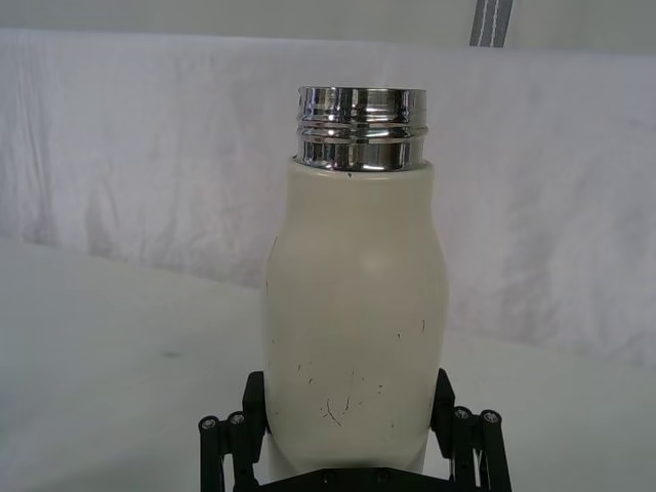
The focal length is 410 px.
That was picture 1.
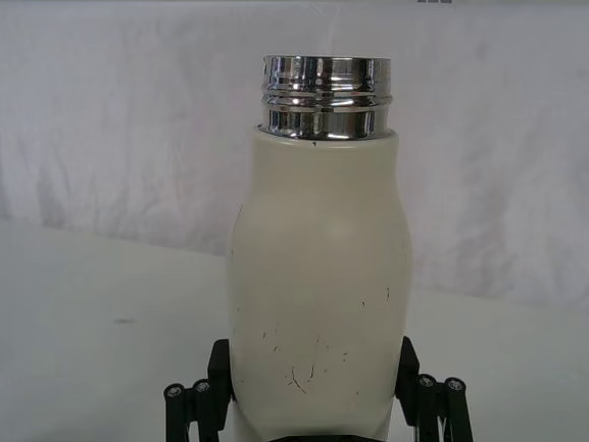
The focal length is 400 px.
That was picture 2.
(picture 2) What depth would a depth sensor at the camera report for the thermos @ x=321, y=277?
Around 0.117 metres.
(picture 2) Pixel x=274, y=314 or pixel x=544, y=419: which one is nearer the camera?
It looks like pixel x=274, y=314 is nearer.
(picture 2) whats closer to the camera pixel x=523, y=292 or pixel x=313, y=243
pixel x=313, y=243
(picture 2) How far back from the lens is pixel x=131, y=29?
The camera is 0.525 metres from pixel x=131, y=29.
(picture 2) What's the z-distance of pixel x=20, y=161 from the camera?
It's roughly 0.637 metres from the lens.
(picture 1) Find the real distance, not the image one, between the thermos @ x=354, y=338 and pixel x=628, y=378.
About 0.421 metres.
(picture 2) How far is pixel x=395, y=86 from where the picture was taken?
The camera is 0.459 metres from pixel x=395, y=86.
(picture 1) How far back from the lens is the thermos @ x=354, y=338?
0.120 metres.
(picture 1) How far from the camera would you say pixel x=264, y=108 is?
Depth: 0.516 metres.
